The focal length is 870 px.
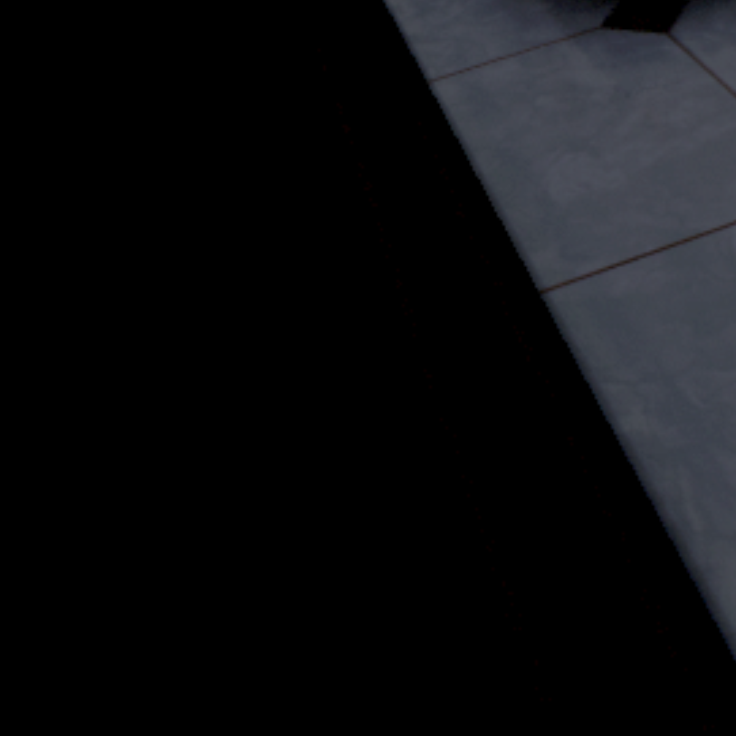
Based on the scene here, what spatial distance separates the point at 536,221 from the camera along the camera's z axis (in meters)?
1.50

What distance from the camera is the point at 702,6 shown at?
1.82 metres

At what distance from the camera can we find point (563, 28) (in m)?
1.91

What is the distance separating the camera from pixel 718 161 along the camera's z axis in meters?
1.47

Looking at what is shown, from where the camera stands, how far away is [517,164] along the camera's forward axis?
162cm

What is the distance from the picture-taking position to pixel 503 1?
6.80 feet

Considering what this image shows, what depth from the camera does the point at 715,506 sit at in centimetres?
108

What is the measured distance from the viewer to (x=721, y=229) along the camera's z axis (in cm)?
137
